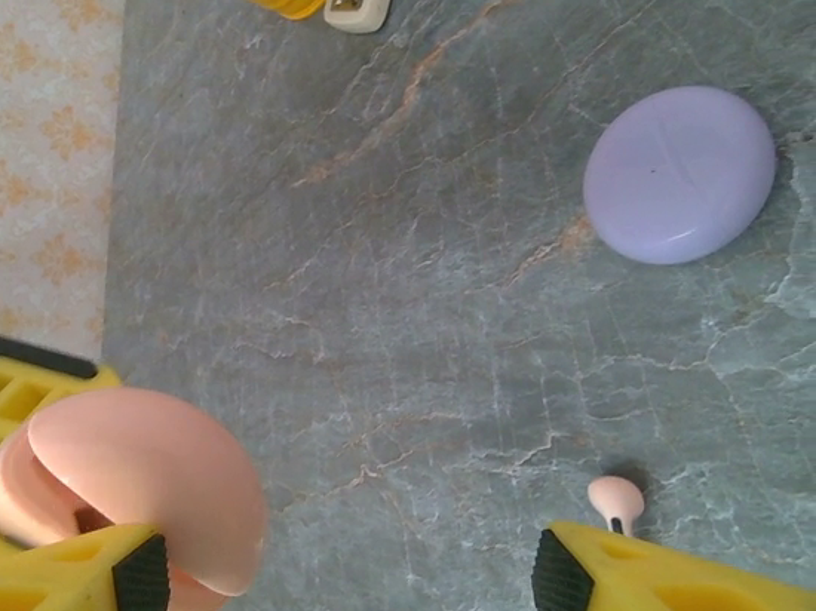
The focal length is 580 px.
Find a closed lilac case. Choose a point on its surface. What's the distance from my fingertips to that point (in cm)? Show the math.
Where the fingertips would meet: at (349, 548), depth ~ 9.3 cm
Closed lilac case: at (680, 174), depth ~ 15.5 cm
Ahead = object depth - fingertip depth = 15.5 - 9.3 = 6.2 cm
Right of the fingertips ~ 9.0 cm
Down from the fingertips ~ -7.7 cm
Distance = sqrt(ahead**2 + right**2 + down**2) = sqrt(6.2**2 + 9.0**2 + (-7.7)**2) = 13.4 cm
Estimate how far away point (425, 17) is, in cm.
26.0
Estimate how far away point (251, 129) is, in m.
0.382
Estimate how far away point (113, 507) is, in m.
0.089
